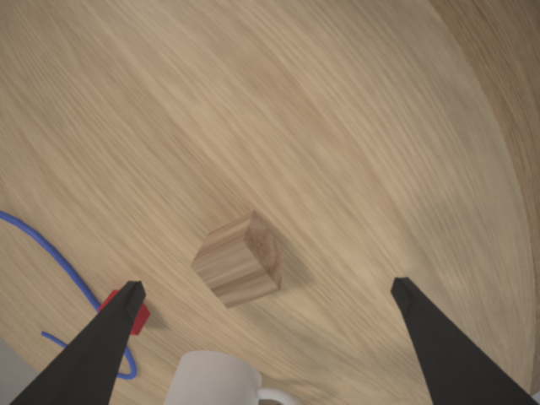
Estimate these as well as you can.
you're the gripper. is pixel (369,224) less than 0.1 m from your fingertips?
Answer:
yes
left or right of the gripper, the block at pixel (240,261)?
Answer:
left
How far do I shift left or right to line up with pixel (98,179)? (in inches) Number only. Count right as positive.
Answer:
-3.7
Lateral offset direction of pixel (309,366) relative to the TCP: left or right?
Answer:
right
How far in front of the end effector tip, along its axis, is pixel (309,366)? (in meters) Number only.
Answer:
0.028
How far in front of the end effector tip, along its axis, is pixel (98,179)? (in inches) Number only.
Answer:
1.6
